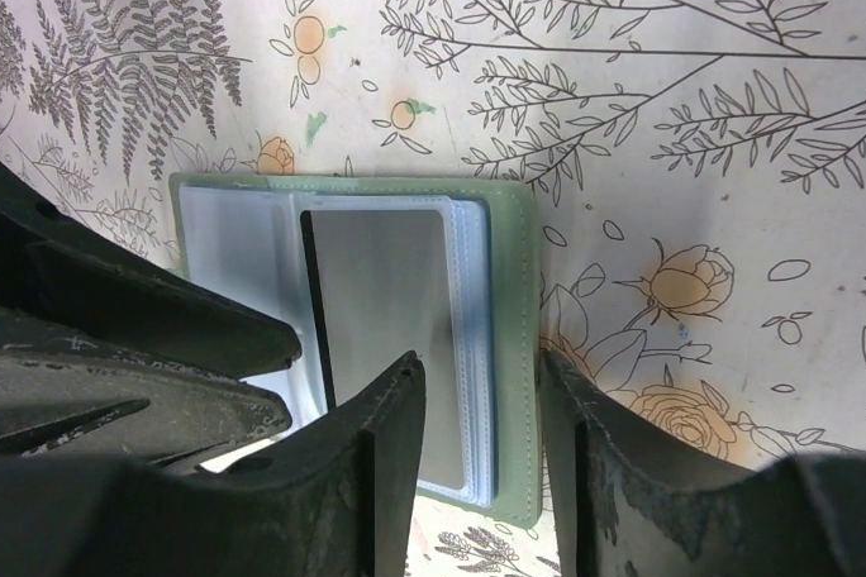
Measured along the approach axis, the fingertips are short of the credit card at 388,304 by 2cm.
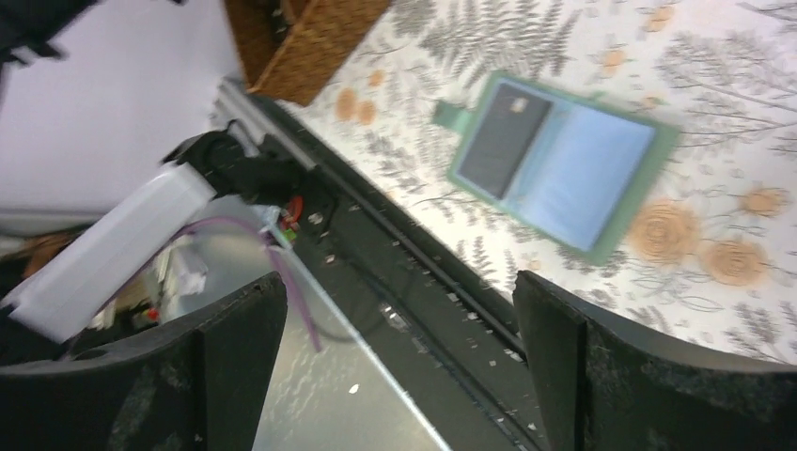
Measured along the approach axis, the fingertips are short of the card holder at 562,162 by 15cm.
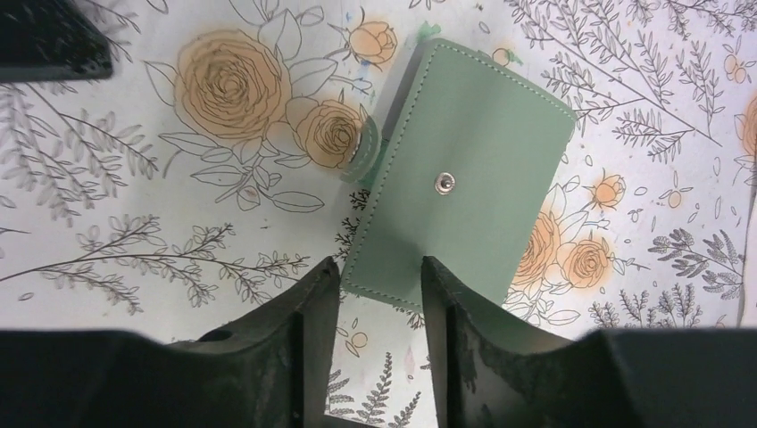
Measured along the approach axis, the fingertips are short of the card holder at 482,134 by 4cm.
